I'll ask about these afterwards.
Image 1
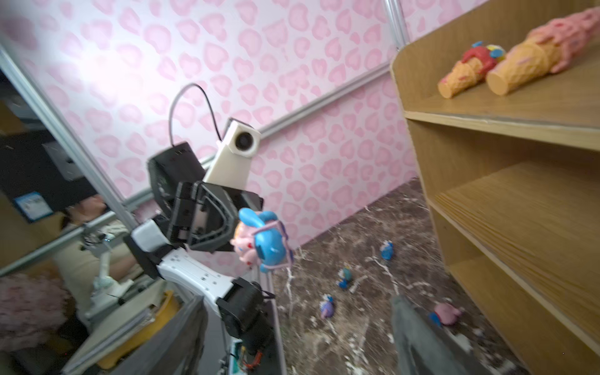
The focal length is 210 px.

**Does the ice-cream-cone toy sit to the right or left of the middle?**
right

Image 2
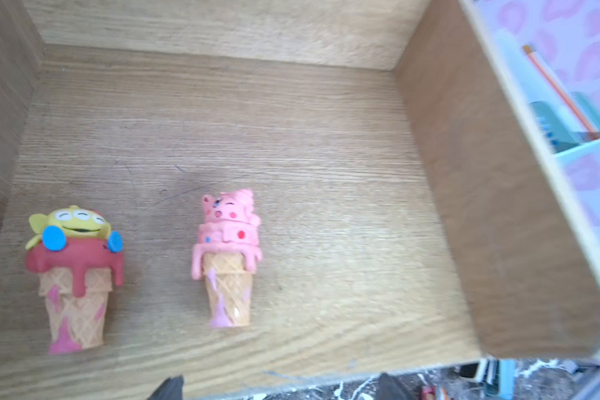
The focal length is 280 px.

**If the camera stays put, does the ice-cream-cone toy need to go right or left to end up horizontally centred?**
right

